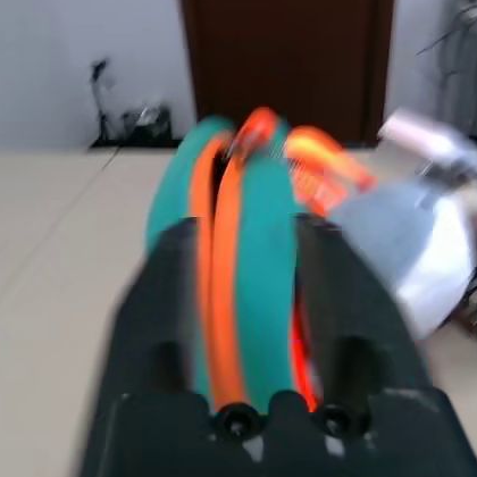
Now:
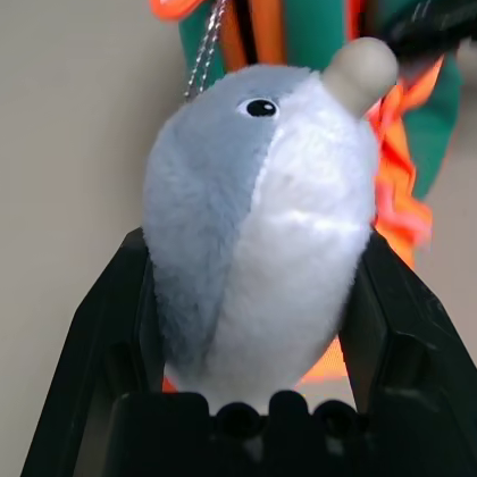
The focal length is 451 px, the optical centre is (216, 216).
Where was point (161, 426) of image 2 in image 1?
on the gripper
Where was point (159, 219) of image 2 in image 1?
moved
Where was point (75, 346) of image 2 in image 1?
on the gripper
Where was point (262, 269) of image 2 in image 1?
out of view
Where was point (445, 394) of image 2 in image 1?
on the gripper
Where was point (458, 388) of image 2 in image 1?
on the gripper
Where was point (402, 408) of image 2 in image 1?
on the gripper
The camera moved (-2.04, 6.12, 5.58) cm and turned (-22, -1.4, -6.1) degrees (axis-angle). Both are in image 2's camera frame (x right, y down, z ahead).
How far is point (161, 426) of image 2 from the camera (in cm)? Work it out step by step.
Match in image 1: it moves with the camera, so can't triangulate
Depth by eye ≈ 6.2 cm
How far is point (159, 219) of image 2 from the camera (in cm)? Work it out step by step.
Match in image 1: it moved, so can't triangulate
Depth by eye ≈ 9.7 cm
